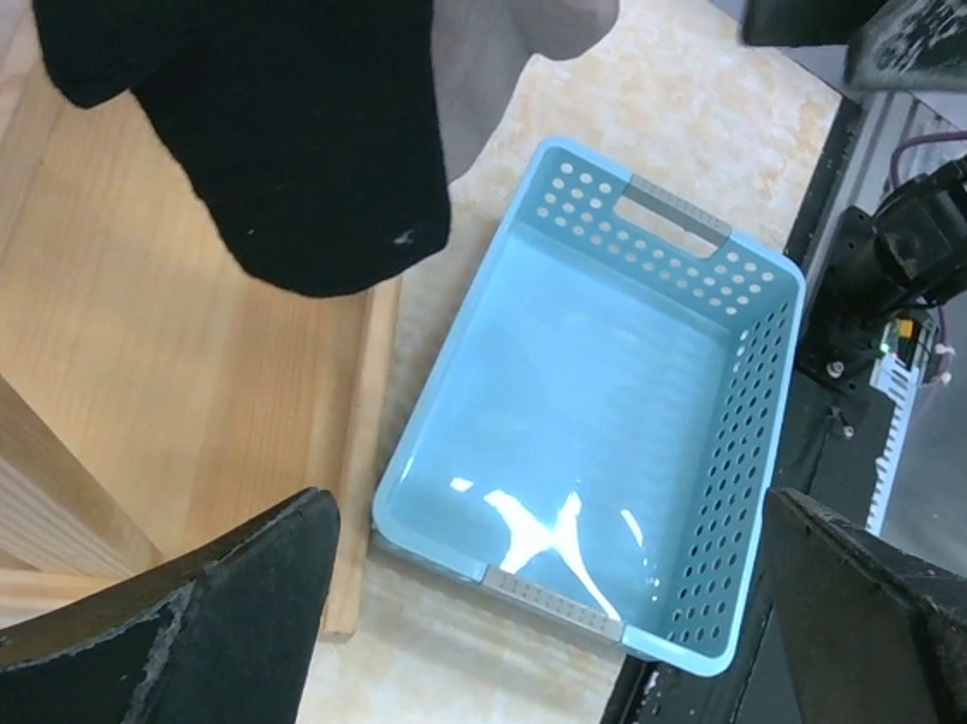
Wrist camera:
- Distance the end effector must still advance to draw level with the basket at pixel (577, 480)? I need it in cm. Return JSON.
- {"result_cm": 20.5}
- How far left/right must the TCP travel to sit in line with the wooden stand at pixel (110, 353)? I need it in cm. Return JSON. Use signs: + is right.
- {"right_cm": -25.0}
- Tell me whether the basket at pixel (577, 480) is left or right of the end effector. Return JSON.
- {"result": "right"}
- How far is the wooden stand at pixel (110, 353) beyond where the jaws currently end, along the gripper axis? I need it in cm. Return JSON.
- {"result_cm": 21.8}
